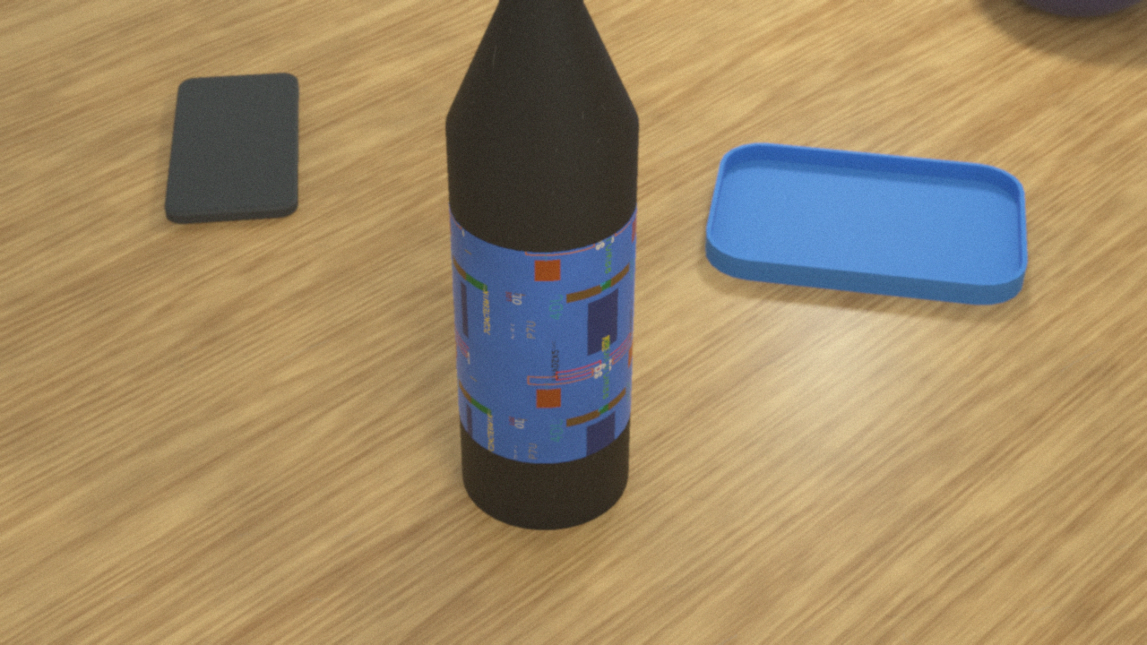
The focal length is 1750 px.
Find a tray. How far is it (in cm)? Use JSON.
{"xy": [868, 223], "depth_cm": 95.1}
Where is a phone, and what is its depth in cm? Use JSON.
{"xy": [234, 149], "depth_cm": 99.9}
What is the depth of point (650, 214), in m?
0.962
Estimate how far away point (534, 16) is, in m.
0.638
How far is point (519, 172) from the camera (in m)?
0.654
